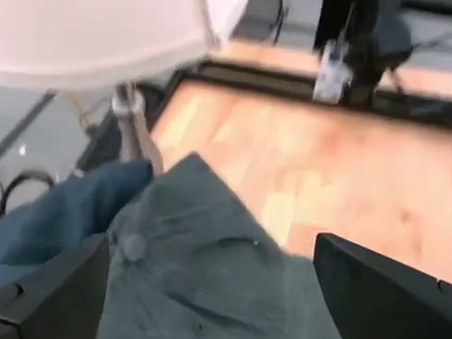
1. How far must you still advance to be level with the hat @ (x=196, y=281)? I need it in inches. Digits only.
4.6
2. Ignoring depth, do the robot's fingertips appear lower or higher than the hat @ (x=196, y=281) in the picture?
higher
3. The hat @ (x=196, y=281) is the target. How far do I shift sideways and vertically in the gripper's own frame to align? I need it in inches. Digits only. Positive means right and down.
0.1, 3.7
